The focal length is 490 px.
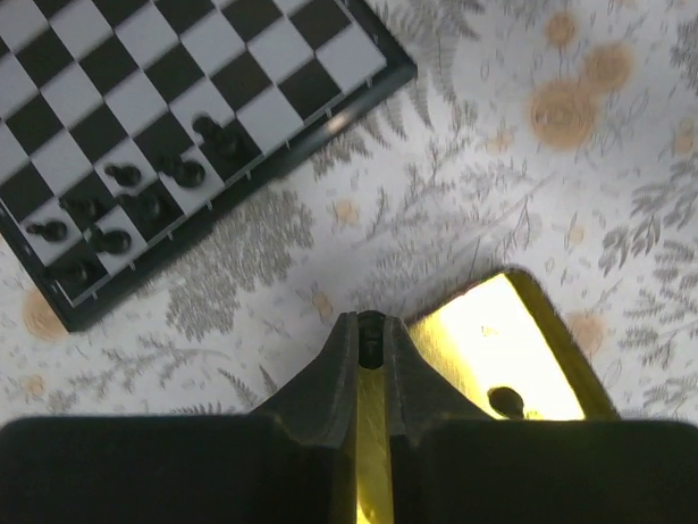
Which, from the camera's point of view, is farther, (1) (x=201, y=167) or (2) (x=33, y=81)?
(2) (x=33, y=81)

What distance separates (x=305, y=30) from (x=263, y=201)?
11.2 cm

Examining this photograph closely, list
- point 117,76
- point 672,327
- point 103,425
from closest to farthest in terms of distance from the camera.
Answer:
point 103,425
point 672,327
point 117,76

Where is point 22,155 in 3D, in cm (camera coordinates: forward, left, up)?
(33.5, 21.5, 7.0)

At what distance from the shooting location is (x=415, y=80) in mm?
318

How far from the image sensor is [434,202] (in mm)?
314

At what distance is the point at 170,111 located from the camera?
1.054 ft

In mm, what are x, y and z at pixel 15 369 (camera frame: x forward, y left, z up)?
(348, 228, -74)

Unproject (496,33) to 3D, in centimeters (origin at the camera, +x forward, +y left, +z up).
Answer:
(31.2, -9.7, 14.9)

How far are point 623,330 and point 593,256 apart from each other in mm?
50

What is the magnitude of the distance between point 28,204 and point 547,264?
340 mm

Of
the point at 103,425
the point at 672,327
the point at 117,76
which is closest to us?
the point at 103,425

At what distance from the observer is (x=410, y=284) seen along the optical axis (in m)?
0.314

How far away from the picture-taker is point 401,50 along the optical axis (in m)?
0.304

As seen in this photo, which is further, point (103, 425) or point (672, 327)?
point (672, 327)

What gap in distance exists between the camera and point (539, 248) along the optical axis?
30.4 cm

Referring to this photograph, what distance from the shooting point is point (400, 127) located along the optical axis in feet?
1.046

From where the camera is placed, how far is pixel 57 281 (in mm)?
327

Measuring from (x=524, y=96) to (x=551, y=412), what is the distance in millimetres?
201

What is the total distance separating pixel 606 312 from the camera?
0.976 feet

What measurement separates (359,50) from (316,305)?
6.47 inches

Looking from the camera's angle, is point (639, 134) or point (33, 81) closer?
point (639, 134)

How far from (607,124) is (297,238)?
8.40 inches
